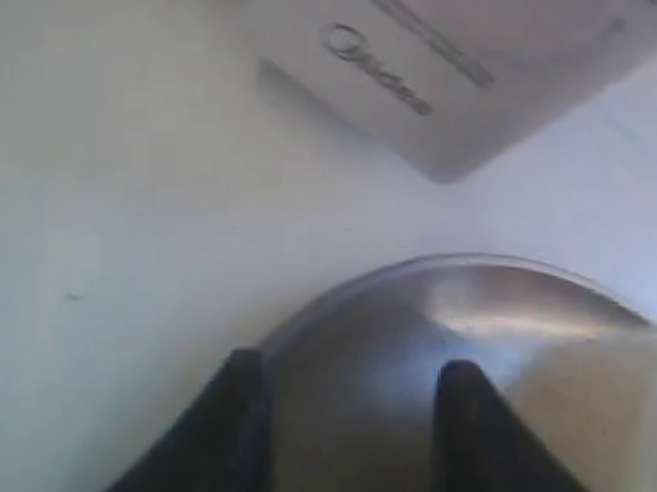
farther object (point <116, 264> | point <225, 370>): Point <116, 264>
straight-line distance point <93, 406> to point <96, 179>: 6 cm
point <129, 269> camera distance: 21 cm
